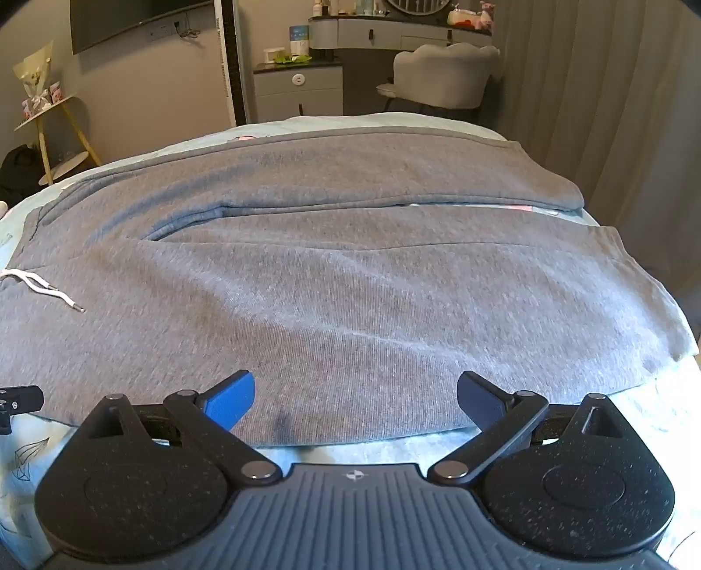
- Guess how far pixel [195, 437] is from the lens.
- approximately 6.6 centimeters
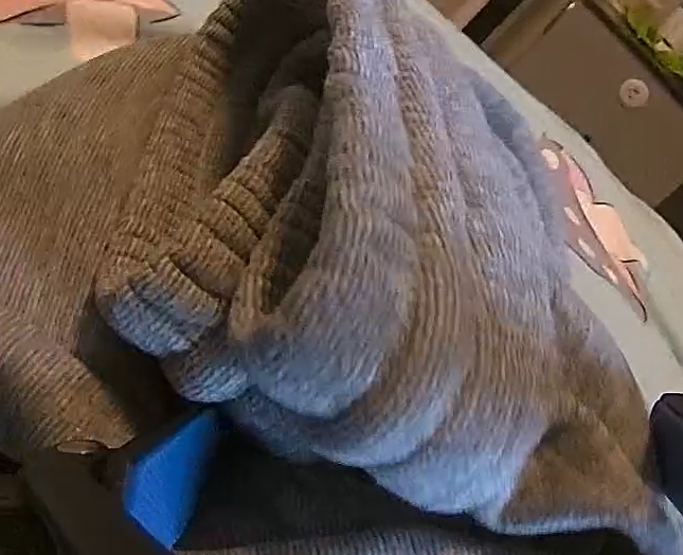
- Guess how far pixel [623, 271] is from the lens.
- approximately 48.6 centimeters
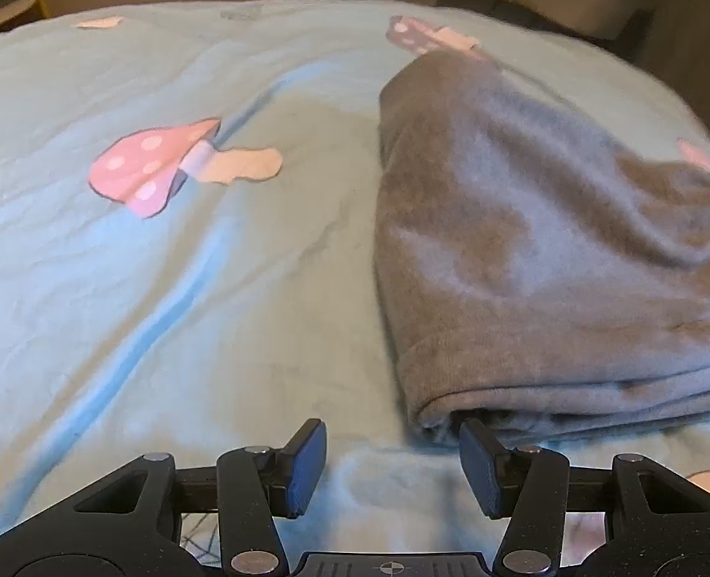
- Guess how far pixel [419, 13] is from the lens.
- approximately 57.7 centimeters
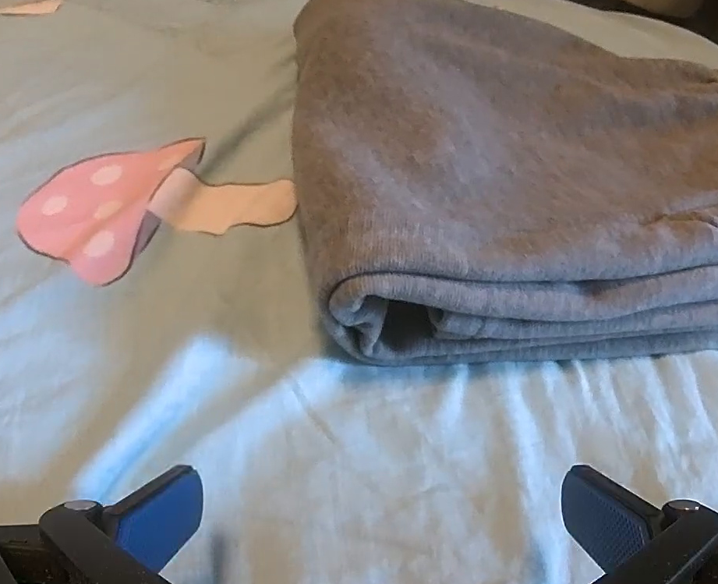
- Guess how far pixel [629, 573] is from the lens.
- approximately 7.0 centimeters
